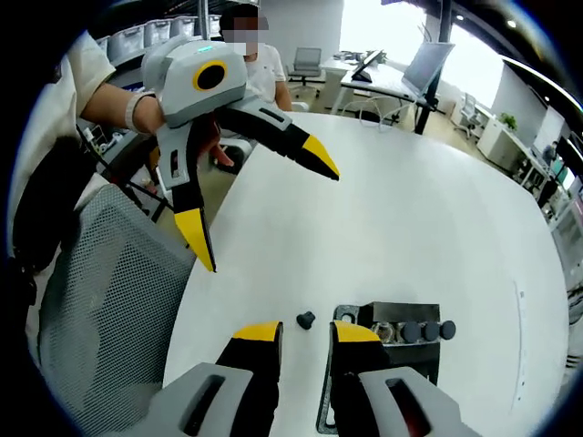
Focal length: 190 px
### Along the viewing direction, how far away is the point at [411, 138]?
about 0.435 meters

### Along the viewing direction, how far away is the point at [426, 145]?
about 0.423 meters

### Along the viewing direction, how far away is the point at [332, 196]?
about 0.292 meters

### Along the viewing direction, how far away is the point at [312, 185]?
about 0.305 meters

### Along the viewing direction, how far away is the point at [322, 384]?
about 0.147 meters

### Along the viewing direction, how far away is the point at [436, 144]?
about 0.438 meters

